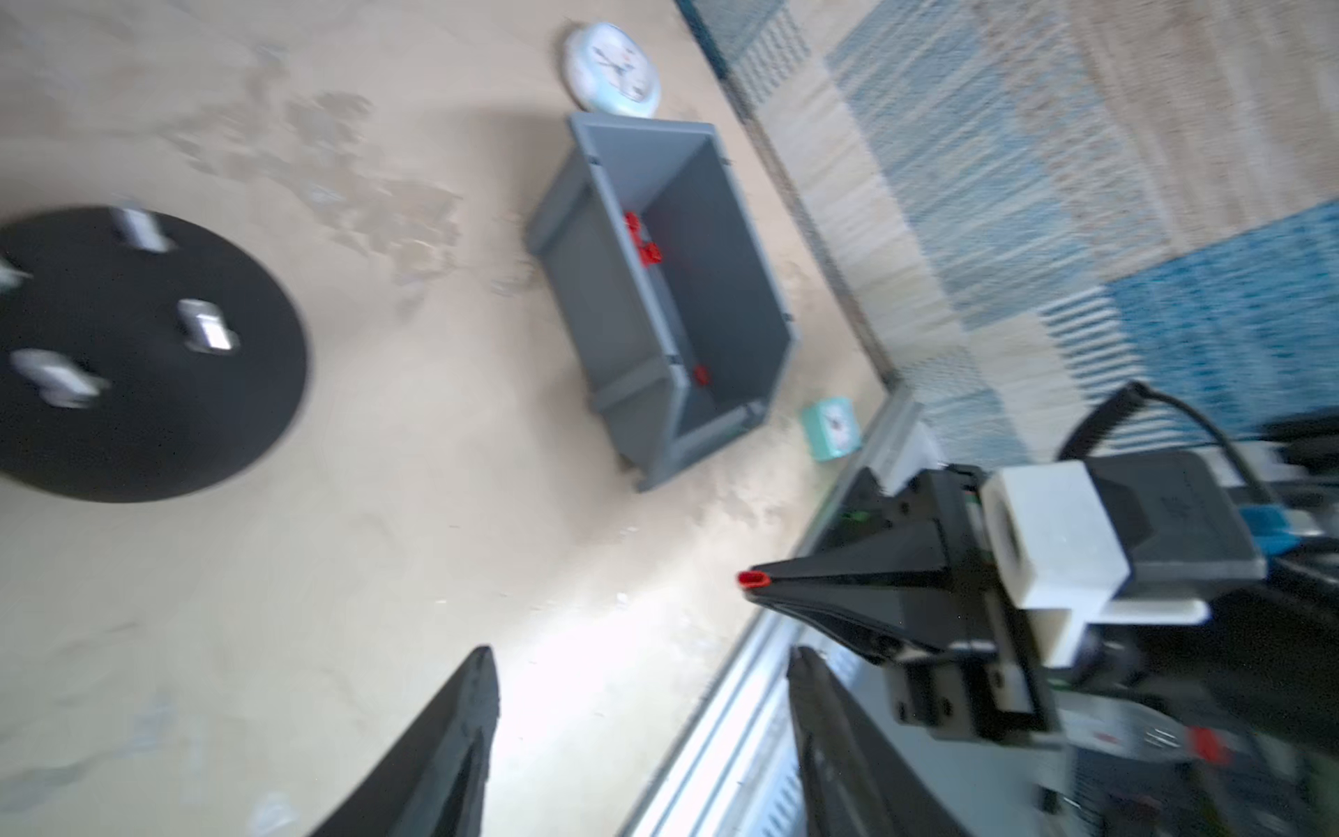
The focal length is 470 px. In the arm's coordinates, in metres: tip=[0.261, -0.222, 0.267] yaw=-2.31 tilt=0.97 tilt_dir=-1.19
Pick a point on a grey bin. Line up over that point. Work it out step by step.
Grey bin: at (694, 309)
Spot straight below the gripper: (433, 623)
Error right in the picture ≈ 0.198 m
Error up in the picture ≈ 0.266 m
Picture right, in the arm's axes = (cos(yaw), sin(yaw)) = (cos(-2.31), sin(-2.31)) = (-0.674, -0.739)
Picture up, in the arm's axes = (-sin(yaw), cos(yaw)) = (0.739, -0.674)
Move = error right · picture right + error up · picture up = 0.198 · (-0.674, -0.739) + 0.266 · (0.739, -0.674) = (0.063, -0.326) m
Target = tip + move = (0.261, -0.222) + (0.063, -0.326) = (0.324, -0.548) m
Distance to move = √(0.063² + (-0.326)²) = 0.332 m
Already lined up (within 0.02 m)? 0.332 ≥ 0.02, so no
